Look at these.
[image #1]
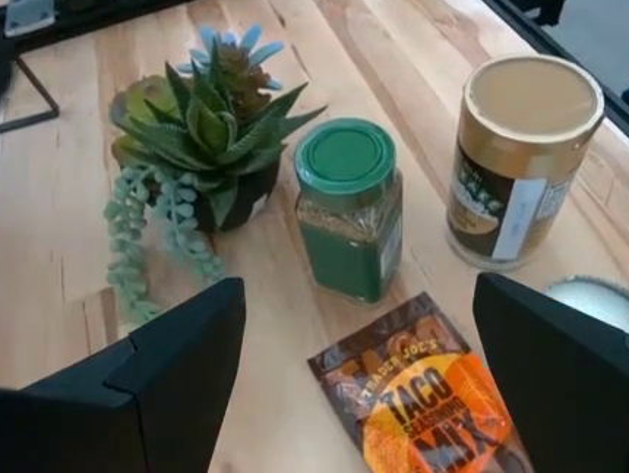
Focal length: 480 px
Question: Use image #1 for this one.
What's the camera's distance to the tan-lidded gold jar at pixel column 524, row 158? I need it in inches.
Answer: about 8.0 inches

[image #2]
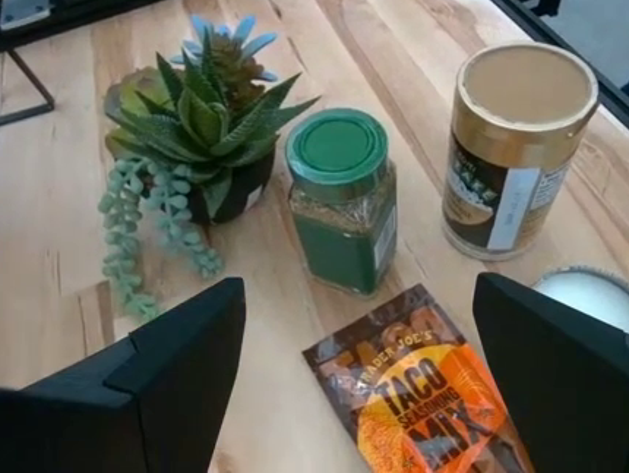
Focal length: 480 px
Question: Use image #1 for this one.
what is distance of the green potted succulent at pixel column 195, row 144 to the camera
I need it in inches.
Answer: about 9.9 inches

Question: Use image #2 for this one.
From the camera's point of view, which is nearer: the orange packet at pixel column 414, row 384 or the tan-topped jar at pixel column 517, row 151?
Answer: the tan-topped jar

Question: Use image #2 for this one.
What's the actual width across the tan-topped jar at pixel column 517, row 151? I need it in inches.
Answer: about 2.0 inches

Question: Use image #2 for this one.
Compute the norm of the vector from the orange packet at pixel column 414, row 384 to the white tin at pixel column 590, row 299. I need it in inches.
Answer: about 3.8 inches

